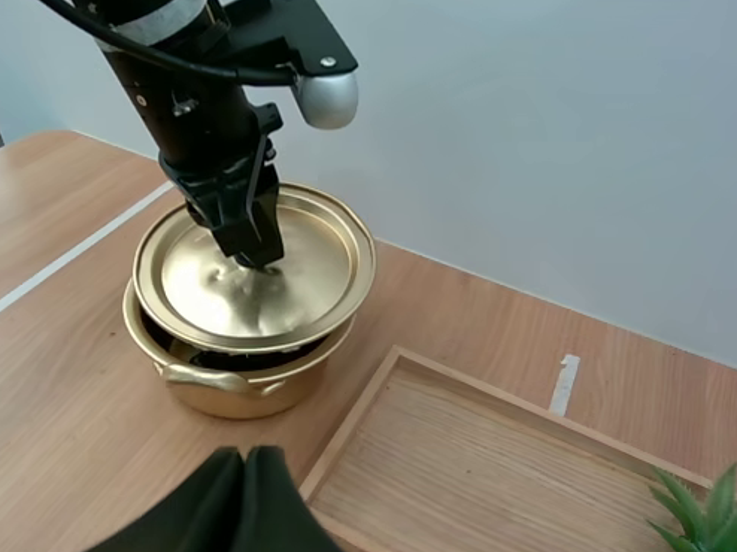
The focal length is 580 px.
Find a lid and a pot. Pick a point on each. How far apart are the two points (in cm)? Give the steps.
Lid: pixel (217, 305), depth ≈ 38.0 cm
Pot: pixel (246, 391), depth ≈ 35.9 cm
Offset in the image plane ≈ 5.8 cm
Depth offset = 38.0 - 35.9 = 2.1 cm
Distance = √(offset in the image plane² + depth offset²) = √(5.8² + 2.1²) = 6.2 cm
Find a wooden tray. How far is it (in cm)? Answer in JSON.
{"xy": [493, 509], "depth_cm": 37.0}
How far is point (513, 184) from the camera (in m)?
0.480
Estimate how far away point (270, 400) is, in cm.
39.9
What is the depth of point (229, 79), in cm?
27.8
